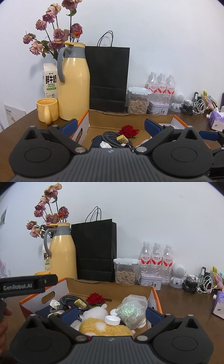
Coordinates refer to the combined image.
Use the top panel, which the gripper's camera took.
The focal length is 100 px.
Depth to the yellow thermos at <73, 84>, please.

Approx. 36.5 centimeters

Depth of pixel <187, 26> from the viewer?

Approx. 49.4 centimeters

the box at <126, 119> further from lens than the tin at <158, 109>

Nope

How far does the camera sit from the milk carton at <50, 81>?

Approx. 44.3 centimeters

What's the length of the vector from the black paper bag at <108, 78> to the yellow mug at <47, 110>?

Approx. 30.5 centimeters

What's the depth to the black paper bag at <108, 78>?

Approx. 49.8 centimeters

